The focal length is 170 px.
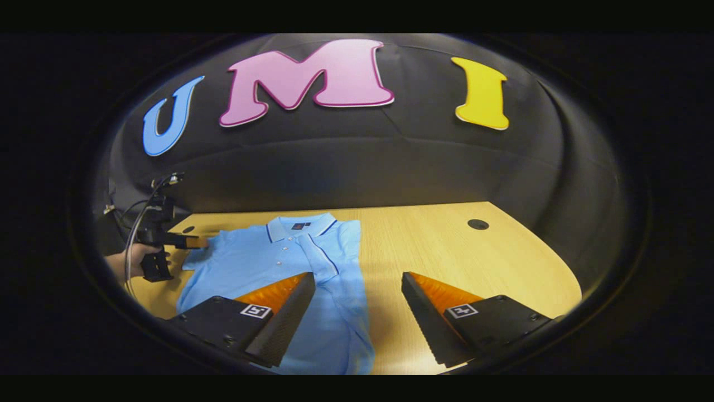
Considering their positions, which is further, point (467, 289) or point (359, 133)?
point (359, 133)

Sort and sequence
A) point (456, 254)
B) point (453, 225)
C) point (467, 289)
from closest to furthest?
point (467, 289) < point (456, 254) < point (453, 225)

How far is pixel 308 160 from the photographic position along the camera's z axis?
1.214 ft

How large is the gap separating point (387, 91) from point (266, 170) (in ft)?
1.190

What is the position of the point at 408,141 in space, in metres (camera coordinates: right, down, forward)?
(0.118, -0.191, 0.342)

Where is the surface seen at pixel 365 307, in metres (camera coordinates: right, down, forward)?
(0.011, 0.140, 0.190)

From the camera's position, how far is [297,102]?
0.831 ft

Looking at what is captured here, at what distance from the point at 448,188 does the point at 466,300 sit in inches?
17.12

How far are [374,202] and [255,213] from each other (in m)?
0.383

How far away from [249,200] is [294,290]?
46.4 centimetres

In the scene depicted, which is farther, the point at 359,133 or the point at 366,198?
the point at 366,198

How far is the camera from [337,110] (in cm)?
28.4

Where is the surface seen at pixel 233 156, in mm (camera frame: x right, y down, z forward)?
(-336, -180, 328)

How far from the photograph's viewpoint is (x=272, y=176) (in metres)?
0.394

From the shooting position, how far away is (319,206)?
18.93 inches

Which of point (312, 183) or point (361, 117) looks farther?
point (312, 183)

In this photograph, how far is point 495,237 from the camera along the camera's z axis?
28.6 cm

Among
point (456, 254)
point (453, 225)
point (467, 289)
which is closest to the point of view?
point (467, 289)

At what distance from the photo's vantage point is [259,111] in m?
0.253

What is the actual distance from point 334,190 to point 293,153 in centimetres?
15.7

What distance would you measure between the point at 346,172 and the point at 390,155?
0.117 m

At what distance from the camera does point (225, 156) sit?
0.322 meters

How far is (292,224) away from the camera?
0.407 m
